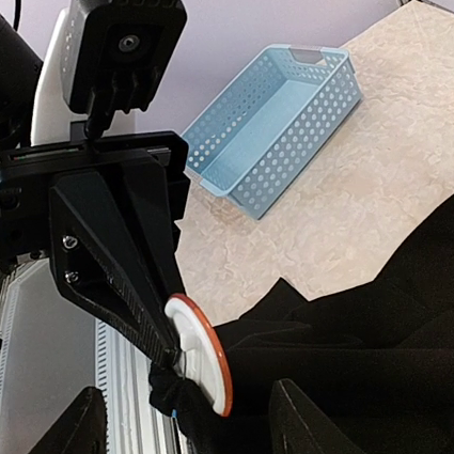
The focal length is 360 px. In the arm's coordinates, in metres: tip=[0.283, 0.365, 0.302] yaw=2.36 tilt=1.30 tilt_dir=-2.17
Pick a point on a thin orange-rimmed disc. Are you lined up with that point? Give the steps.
Thin orange-rimmed disc: at (204, 323)
Where the gripper would land if lowered straight down: (197, 405)
Offset right in the picture ~ 0.011 m
Offset up in the picture ~ 0.018 m
Picture right, in the arm's axes = (cos(yaw), sin(yaw)) = (cos(2.36), sin(2.36)) = (-0.710, 0.704)
Picture up, in the arm's axes = (-sin(yaw), cos(yaw)) = (-0.704, -0.710)
Move = offset right * picture right + offset up * picture up = 0.011 * (-0.710, 0.704) + 0.018 * (-0.704, -0.710) = (-0.020, -0.005) m
New position = tip + move = (0.283, 0.365) + (-0.020, -0.005) = (0.263, 0.360) m
Distance to move = sqrt((-0.020)**2 + (-0.005)**2) = 0.021 m
Lined up (within 0.02 m)? 0.021 >= 0.02, so no
